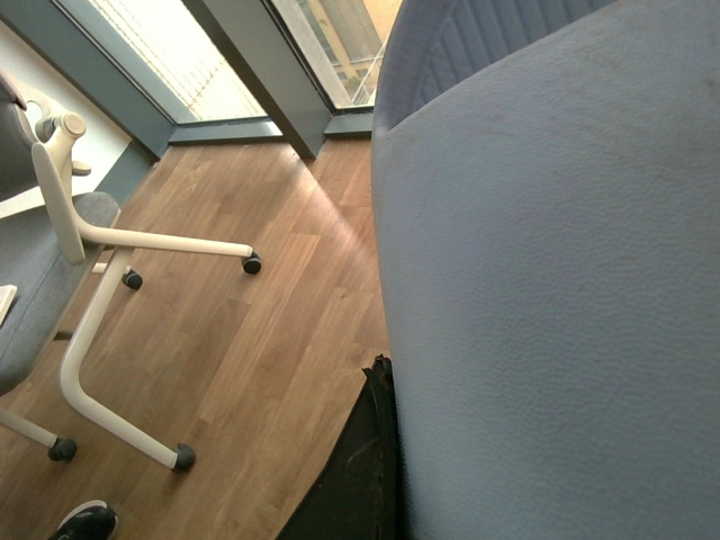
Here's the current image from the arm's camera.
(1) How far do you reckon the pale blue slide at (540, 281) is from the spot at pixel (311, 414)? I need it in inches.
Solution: Roughly 32.0 in.
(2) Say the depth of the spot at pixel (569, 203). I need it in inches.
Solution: Roughly 2.5 in.
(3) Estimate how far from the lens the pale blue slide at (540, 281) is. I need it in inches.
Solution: Roughly 2.6 in.
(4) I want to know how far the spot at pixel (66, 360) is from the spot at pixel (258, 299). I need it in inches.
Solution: Roughly 16.4 in.
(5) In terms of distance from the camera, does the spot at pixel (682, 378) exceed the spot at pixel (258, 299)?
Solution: No.
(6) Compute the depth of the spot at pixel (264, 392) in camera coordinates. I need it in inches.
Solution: Roughly 35.6 in.
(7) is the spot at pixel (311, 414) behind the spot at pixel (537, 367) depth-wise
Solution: Yes.
